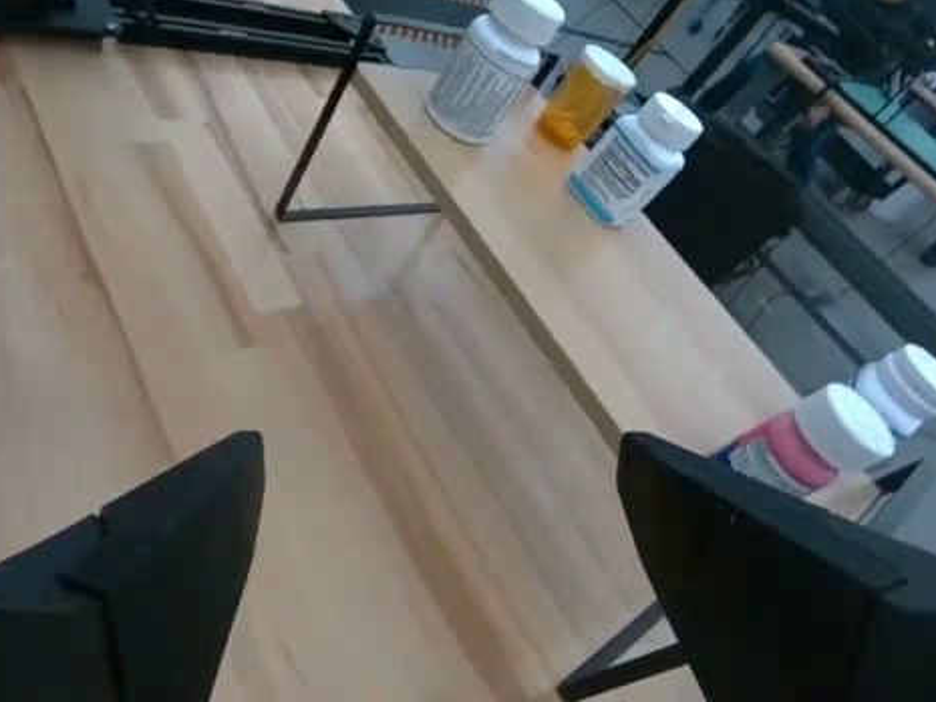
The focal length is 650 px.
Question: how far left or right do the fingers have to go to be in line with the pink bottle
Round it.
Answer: Right by 0.18m

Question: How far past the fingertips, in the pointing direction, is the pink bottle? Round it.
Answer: 0.16m

